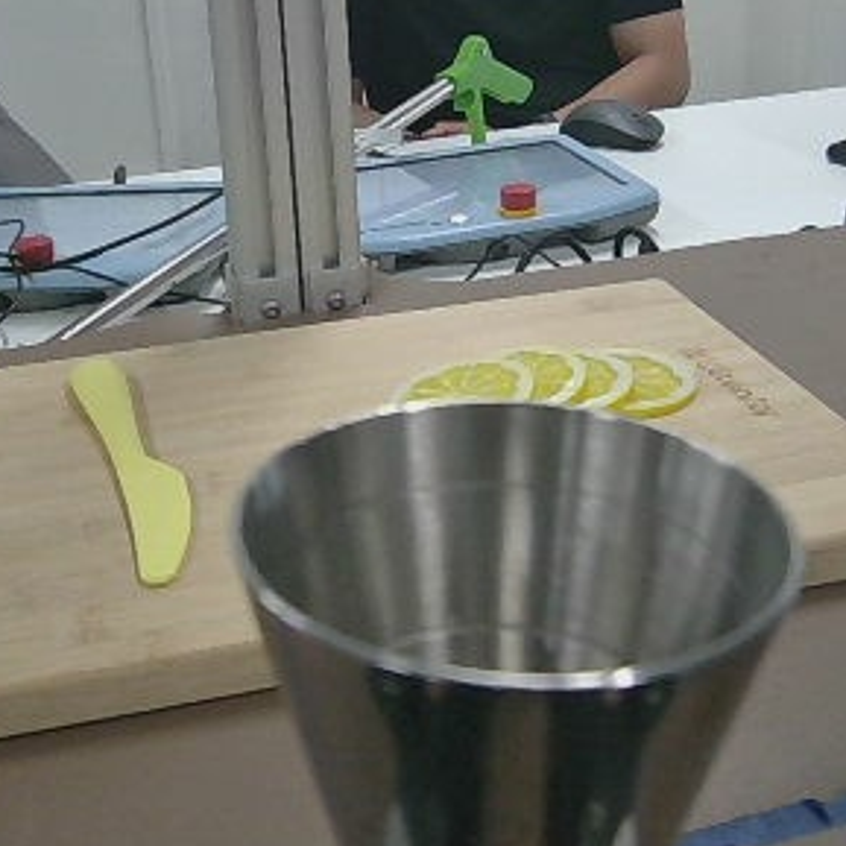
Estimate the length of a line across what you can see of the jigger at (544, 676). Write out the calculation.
True span ≈ 3.7 cm
Edges: (276, 676), (750, 676)
Span in pixels = 750 − 276 = 474 px
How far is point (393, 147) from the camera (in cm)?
133.7
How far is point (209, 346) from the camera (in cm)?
60.5
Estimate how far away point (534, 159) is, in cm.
120.9
